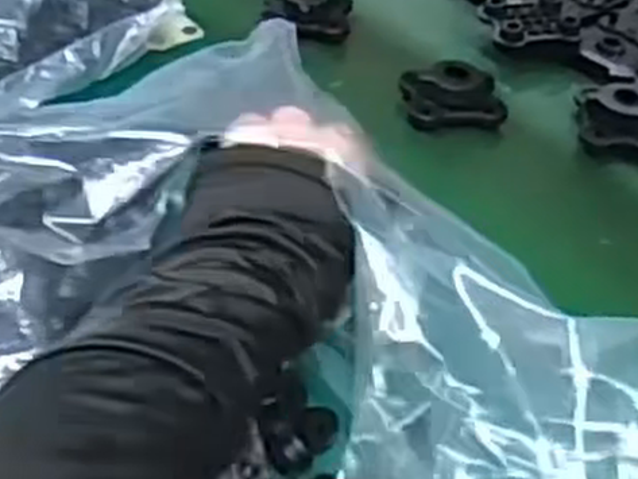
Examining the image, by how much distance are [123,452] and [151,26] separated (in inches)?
14.34

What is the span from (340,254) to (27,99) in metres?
0.247

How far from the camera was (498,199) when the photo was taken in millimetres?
606

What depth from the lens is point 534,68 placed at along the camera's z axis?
2.307 ft

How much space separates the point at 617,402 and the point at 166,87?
0.282m

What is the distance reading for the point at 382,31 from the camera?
0.732 meters

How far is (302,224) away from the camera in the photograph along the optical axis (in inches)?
17.51

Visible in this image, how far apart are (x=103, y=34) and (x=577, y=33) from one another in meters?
0.305

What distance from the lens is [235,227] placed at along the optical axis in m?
0.439

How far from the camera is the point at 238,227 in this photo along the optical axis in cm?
44.0

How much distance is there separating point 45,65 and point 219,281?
26.8 centimetres

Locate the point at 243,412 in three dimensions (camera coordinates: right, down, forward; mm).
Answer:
(-27, 61, 389)

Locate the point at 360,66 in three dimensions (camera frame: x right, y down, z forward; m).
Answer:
(0.027, -0.113, 0.696)

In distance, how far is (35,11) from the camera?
610mm

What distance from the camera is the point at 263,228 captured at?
440 mm

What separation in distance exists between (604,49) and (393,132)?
0.161 m

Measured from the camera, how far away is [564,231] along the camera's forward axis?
0.586m

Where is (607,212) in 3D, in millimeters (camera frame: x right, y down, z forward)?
(159, -15, 598)
